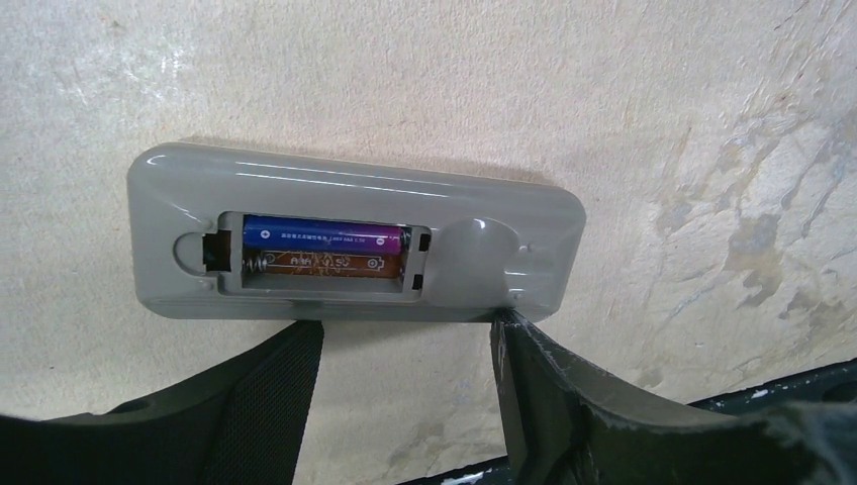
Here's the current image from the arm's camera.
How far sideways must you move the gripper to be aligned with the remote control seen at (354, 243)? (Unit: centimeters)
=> left 1.5
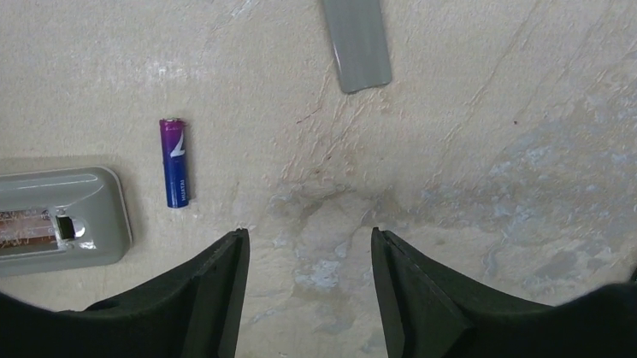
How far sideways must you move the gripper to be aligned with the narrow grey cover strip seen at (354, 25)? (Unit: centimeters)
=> right 1.9
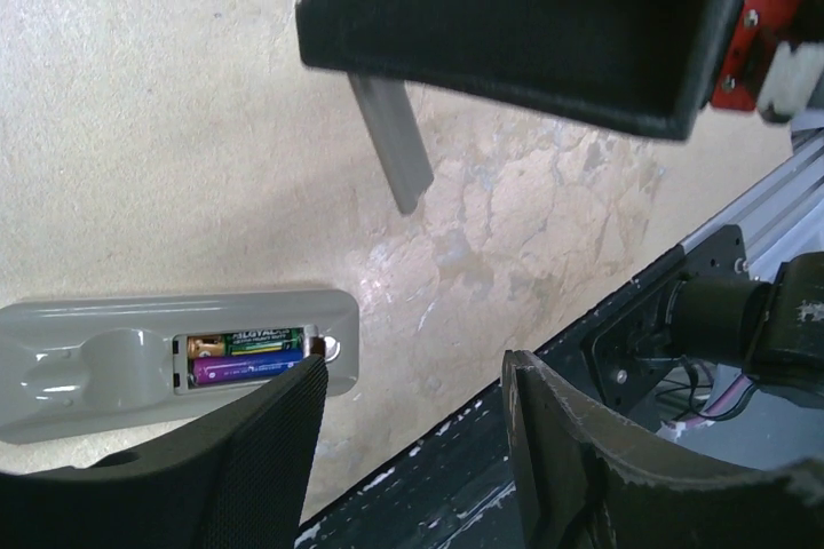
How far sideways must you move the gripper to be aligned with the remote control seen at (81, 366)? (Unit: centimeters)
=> left 11.9
